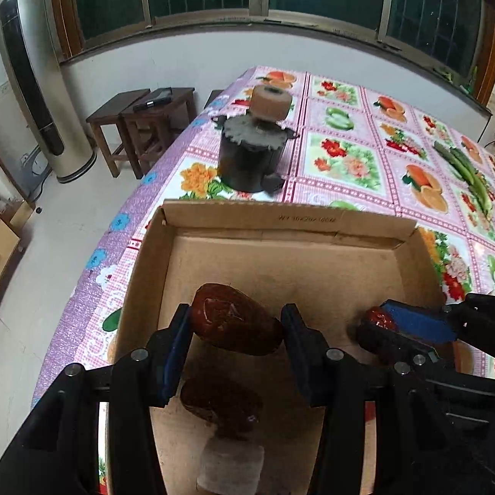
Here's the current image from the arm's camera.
The large dark-red date at (235, 325) has a width of 28 mm.
Comparing the open cardboard box at (286, 224) with the tabletop at (363, 167), the nearer to the camera is the open cardboard box.
Along the camera's viewing axis, the large dark-red date at (235, 325) is 99 mm out.
The distance between the lens and the smaller red date at (376, 318) is 120 mm.
